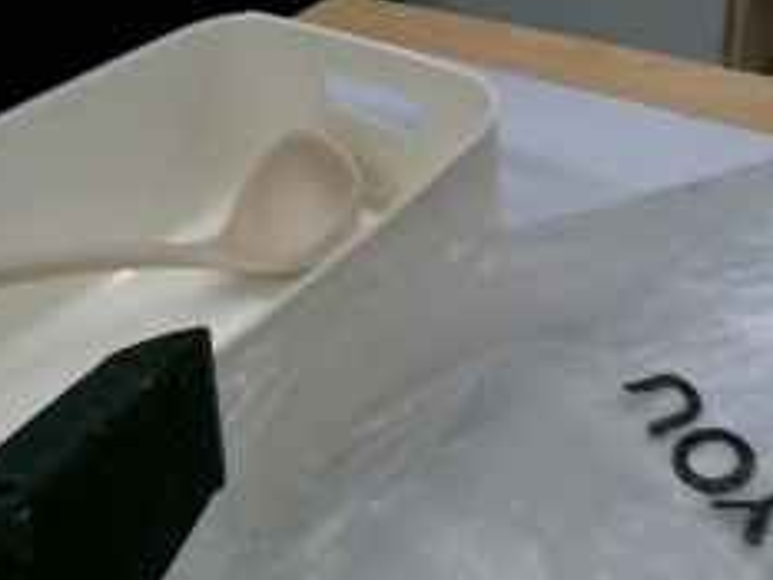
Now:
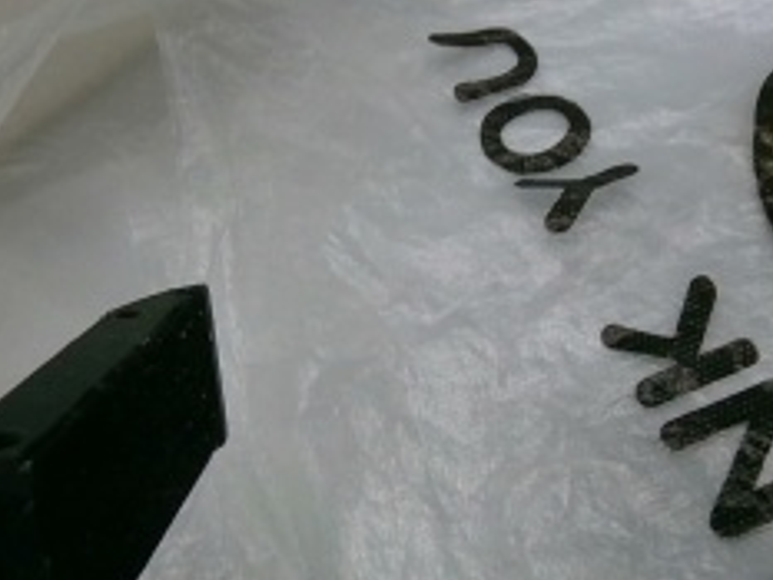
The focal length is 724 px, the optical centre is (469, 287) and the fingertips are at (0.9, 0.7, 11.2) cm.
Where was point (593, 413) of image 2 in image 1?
out of view
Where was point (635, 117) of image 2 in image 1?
out of view
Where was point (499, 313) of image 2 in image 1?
out of view
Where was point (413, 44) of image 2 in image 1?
[609, 391]
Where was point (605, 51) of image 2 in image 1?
[750, 391]
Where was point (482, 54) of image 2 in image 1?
[661, 396]
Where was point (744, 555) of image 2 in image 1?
out of view
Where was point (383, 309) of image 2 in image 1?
out of view
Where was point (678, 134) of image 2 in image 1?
out of view
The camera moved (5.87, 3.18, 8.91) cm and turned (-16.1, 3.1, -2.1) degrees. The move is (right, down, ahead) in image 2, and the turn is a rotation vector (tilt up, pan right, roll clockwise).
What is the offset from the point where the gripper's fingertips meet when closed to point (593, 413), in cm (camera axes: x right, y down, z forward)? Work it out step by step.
Same point in image 1: out of view, so can't triangulate
Estimated depth: about 14.7 cm
Right of the camera = (x - centre x) * depth / focal length = (593 - 469) * 14.7 / 724 = 2.5 cm
Down from the camera = (y - centre y) * depth / focal length = (413 - 287) * 14.7 / 724 = 2.6 cm
From the fingertips = (right, down, depth) - fingertips = (2.5, 2.6, 14.7) - (0.9, 0.7, 11.2) = (1.6, 1.9, 3.5) cm
Is that point where the fingertips would close? no
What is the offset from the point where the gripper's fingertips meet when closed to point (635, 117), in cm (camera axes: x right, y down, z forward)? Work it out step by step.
Same point in image 1: out of view, so can't triangulate
Estimated depth: about 19.1 cm
Right of the camera = (x - centre x) * depth / focal length = (635 - 469) * 19.1 / 724 = 4.4 cm
Down from the camera = (y - centre y) * depth / focal length = (117 - 287) * 19.1 / 724 = -4.5 cm
From the fingertips = (right, down, depth) - fingertips = (4.4, -4.5, 19.1) - (0.9, 0.7, 11.2) = (3.5, -5.2, 7.9) cm
Is that point where the fingertips would close? no
